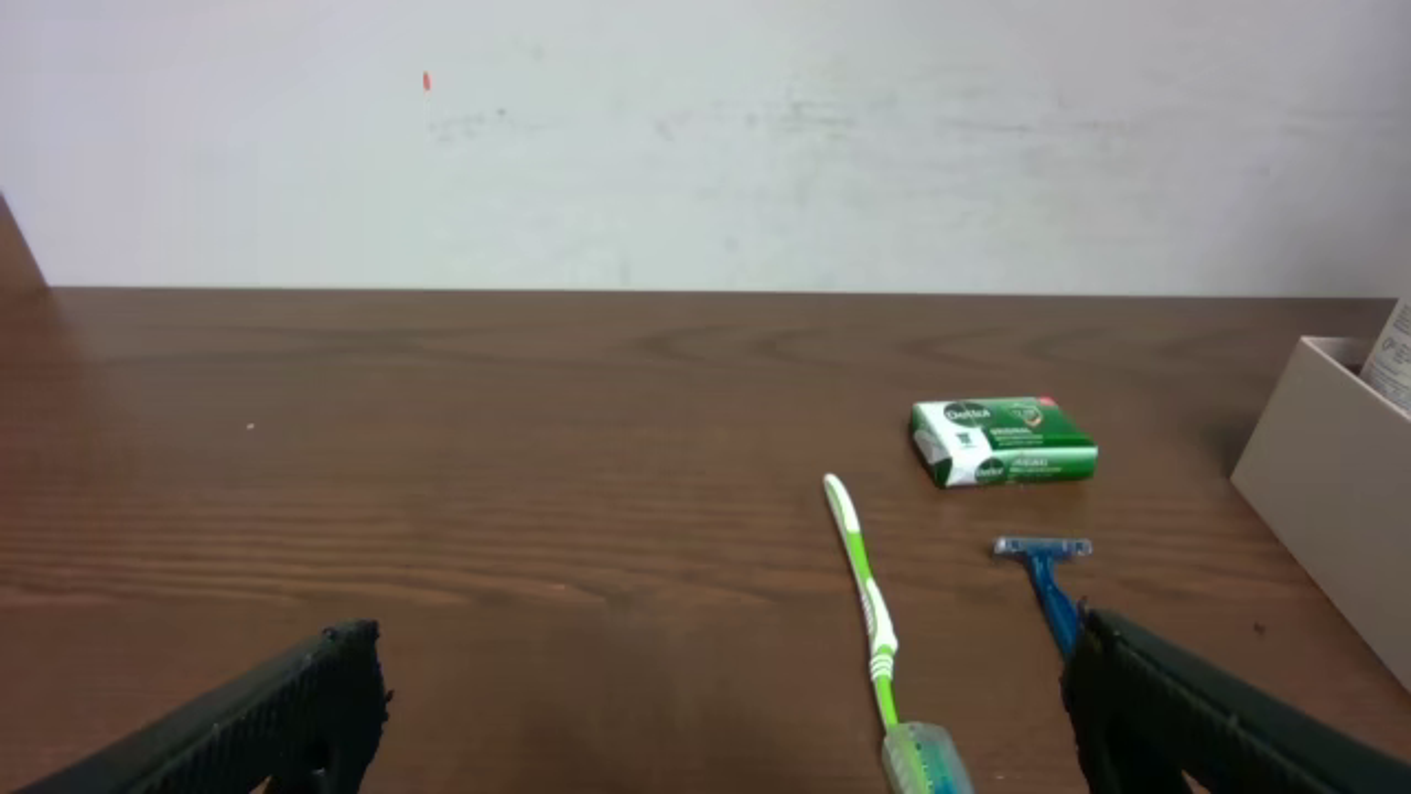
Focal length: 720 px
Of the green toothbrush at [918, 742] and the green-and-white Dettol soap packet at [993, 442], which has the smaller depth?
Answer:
the green toothbrush
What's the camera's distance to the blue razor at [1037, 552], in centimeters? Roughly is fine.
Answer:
34 cm
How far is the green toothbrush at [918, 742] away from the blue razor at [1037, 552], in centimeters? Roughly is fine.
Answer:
13 cm
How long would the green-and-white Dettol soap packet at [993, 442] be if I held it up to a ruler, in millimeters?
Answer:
91 mm
